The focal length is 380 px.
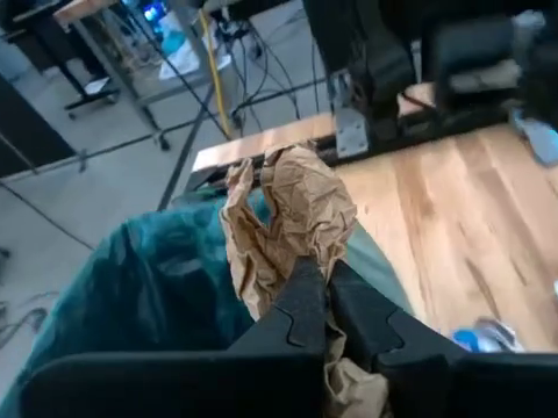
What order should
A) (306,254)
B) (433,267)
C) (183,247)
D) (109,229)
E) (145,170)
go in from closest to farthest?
(306,254), (183,247), (433,267), (109,229), (145,170)

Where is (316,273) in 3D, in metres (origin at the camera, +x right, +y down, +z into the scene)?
(0.009, 0.016, 0.093)

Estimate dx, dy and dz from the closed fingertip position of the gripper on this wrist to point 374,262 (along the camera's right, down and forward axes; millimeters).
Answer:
(42, 12, 112)

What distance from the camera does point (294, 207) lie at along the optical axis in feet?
0.375

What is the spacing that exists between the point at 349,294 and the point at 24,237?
3076 mm

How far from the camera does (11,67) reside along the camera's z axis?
2915 millimetres

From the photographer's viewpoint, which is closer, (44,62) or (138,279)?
(138,279)

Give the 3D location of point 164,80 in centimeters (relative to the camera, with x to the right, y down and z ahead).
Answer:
(-77.3, -87.0, 258.5)

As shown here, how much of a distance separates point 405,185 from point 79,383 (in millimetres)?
540

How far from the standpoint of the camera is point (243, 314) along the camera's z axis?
298 millimetres

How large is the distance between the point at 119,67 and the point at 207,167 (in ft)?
6.670

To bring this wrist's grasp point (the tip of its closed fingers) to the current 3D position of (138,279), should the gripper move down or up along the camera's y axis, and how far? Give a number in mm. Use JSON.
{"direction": "down", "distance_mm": 35}

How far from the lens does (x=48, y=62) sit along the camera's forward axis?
3343mm

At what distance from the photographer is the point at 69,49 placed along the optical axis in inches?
130.33

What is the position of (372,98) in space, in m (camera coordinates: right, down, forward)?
(0.134, -0.159, 0.534)

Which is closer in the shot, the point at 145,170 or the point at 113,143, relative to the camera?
the point at 145,170

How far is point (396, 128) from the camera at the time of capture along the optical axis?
58.0cm

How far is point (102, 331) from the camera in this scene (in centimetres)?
27.5

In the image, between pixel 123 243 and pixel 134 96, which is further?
pixel 134 96

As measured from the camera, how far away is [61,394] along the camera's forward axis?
0.036 metres

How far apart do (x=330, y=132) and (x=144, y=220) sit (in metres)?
0.439

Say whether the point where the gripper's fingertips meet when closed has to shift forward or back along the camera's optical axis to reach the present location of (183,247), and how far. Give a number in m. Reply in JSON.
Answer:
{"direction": "forward", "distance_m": 0.180}

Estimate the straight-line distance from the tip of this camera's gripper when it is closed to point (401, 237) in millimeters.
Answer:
393

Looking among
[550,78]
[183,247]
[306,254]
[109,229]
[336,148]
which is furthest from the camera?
[109,229]

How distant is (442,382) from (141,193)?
254.0 cm

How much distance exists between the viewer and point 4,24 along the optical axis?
3007 millimetres

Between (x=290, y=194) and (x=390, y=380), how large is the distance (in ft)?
0.222
